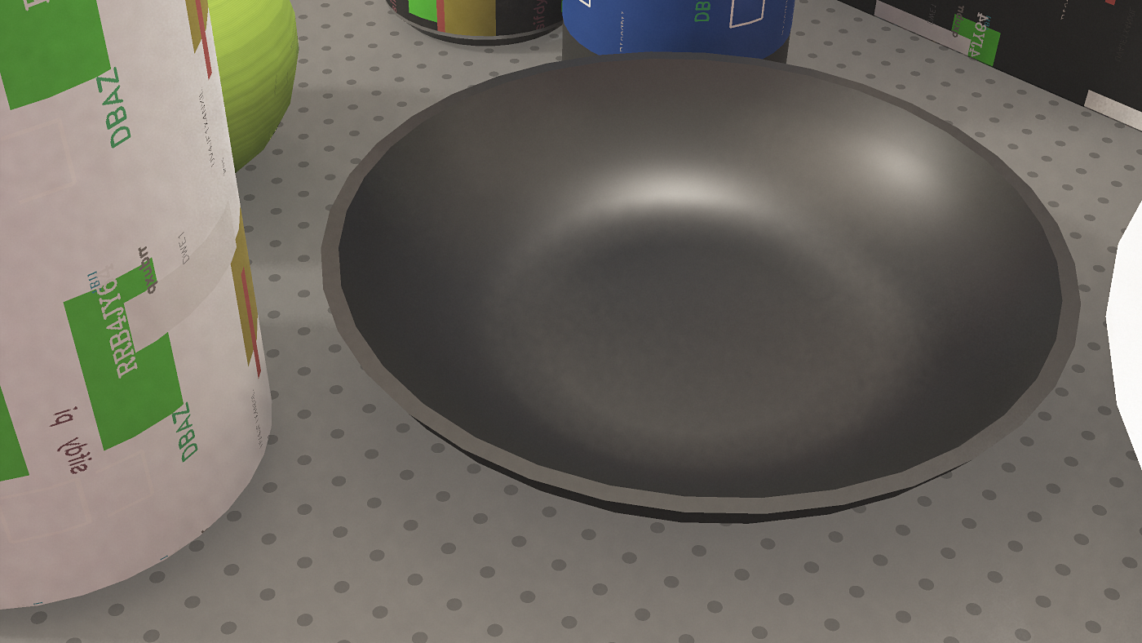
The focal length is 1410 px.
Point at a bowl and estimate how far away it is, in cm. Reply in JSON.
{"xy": [700, 286], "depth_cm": 27.1}
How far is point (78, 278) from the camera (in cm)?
17.8
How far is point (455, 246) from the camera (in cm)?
27.0
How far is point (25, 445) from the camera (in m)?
0.188
